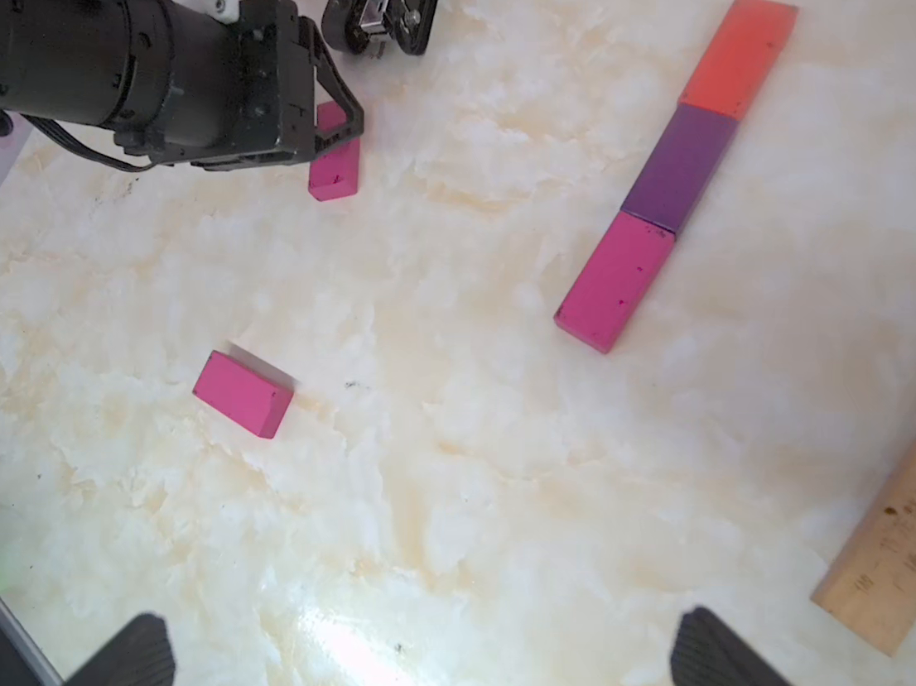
If this photo were mirrored horizontally, which would appear on the right, the orange block @ (757, 27) or the laid pink block @ (602, 299)?
the laid pink block

If this image were a map with north pointing down, which of the orange block @ (757, 27) or the laid pink block @ (602, 299) would lie further north?
the laid pink block

Moving from the laid pink block @ (602, 299) to the orange block @ (757, 27), does the horizontal pixel coordinate increase?
yes

